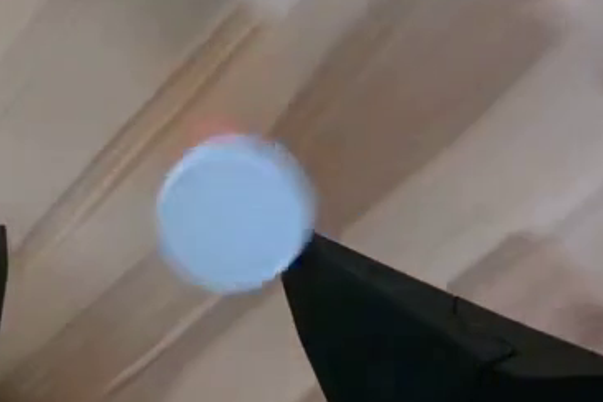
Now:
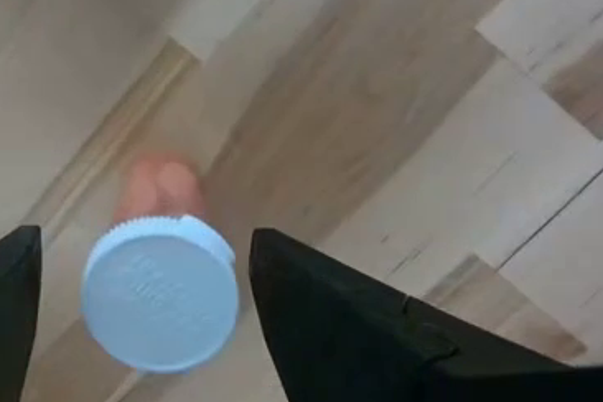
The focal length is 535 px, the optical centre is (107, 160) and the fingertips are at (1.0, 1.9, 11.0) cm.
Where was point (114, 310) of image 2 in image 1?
[191, 227]
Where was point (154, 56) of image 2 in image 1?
[228, 14]
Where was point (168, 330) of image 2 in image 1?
[247, 239]
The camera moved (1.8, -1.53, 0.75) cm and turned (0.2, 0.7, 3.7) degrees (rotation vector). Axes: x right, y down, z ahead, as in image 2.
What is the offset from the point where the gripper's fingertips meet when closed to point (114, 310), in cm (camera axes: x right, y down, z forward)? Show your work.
Match in image 1: (191, 227)
Lens distortion: small
Without the rotation = (191, 227) rotated by (-0.2, -0.7, -3.7) degrees = (189, 223)
Disparity in y = 223 − 310 = -87 px
Pixels from centre = 223 − 160 = 63 px
Depth = (focal length × move down − pixels from centre × move ahead) ÷ disparity = (535 × (-1.53) − 63 × 0.75) ÷ (-87) = (-818.55 − 47.25) ÷ (-87) = -865.8 ÷ (-87) = 10.0 cm
Right of the camera = (x − centre x) × depth ÷ focal length = (114 − 107) × 10.0 ÷ 535 = 0.1 cm
Down from the camera = (y − centre y) × depth ÷ focal length = (310 − 160) × 10.0 ÷ 535 = 2.8 cm
From the fingertips = (right, down, depth) − fingertips = (0.1, 2.8, 10.0) − (1.0, 1.9, 11.0) = (-0.9, 0.9, -1.0) cm
Between the fingers? yes
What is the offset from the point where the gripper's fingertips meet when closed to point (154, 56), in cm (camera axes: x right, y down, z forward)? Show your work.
Match in image 1: (228, 14)
Lens distortion: small
Without the rotation = (228, 14) rotated by (-0.2, -0.7, -3.7) degrees = (211, 9)
Disparity in x = 211 − 154 = 57 px
Pixels from centre = 211 − 107 = 104 px
Depth = (focal length × move right − pixels from centre × move ahead) ÷ disparity = (535 × 1.8 − 104 × 0.75) ÷ 57 = (963 − 78) ÷ 57 = 885 ÷ 57 = 15.5 cm
Right of the camera = (x − centre x) × depth ÷ focal length = (154 − 107) × 15.5 ÷ 535 = 1.4 cm
Down from the camera = (y − centre y) × depth ÷ focal length = (56 − 160) × 15.5 ÷ 535 = -3.0 cm
From the fingertips = (right, down, depth) − fingertips = (1.4, -3.0, 15.5) − (1.0, 1.9, 11.0) = (0.4, -4.9, 4.5) cm
Between the fingers? no
